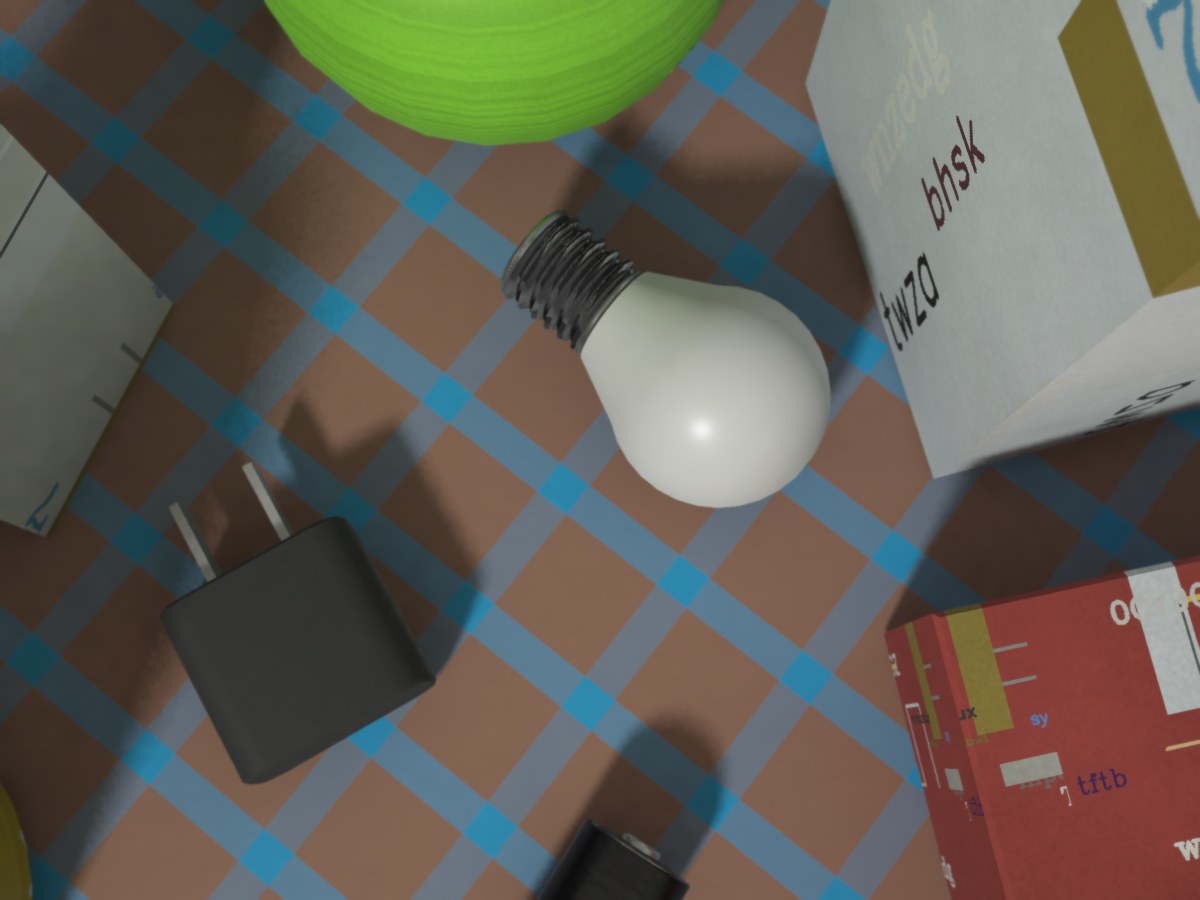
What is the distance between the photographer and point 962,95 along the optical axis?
0.576 feet

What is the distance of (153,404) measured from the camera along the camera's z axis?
0.774ft

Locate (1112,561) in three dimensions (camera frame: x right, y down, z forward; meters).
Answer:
(0.083, 0.018, 0.230)

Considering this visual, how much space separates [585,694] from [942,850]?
0.196 feet

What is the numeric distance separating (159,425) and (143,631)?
0.034 meters

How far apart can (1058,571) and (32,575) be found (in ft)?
0.544

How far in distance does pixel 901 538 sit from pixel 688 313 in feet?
0.181

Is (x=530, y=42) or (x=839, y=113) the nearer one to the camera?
(x=530, y=42)

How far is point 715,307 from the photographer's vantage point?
207mm

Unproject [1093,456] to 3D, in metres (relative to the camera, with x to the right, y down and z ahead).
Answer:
(0.081, 0.001, 0.234)

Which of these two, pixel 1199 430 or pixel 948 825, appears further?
pixel 1199 430

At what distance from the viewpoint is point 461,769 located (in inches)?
8.81

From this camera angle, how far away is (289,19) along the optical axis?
0.204 meters

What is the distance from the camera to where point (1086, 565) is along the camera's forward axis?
0.755 ft

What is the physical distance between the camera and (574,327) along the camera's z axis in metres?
0.217

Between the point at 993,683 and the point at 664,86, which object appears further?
the point at 664,86

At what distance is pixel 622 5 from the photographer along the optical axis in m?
0.194

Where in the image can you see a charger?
(292, 642)
